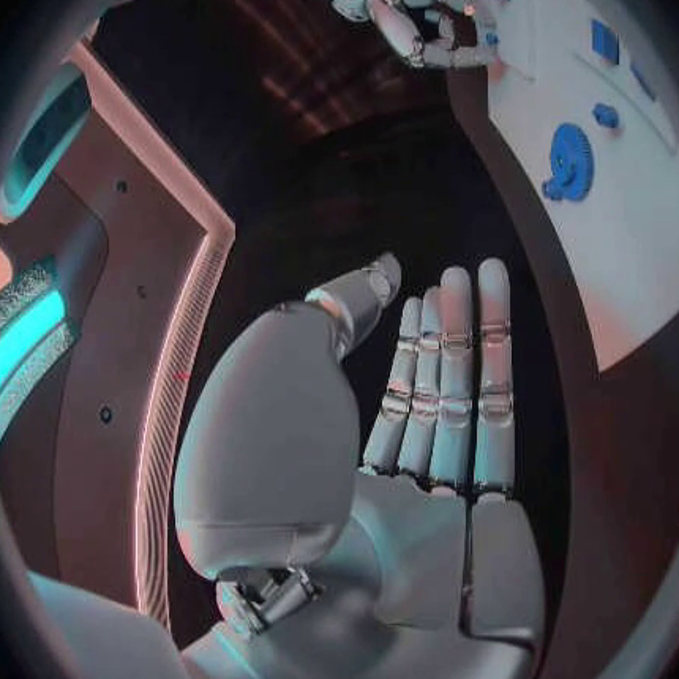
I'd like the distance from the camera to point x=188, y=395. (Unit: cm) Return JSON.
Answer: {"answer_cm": 105.2}
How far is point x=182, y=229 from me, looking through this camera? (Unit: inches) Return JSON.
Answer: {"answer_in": 43.6}
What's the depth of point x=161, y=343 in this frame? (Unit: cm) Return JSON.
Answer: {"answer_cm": 101.3}
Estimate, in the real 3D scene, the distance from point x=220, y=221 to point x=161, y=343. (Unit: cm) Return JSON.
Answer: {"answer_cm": 75.3}
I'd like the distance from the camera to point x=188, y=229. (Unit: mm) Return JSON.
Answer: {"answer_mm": 1146}
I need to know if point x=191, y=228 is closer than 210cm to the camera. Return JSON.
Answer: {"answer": true}
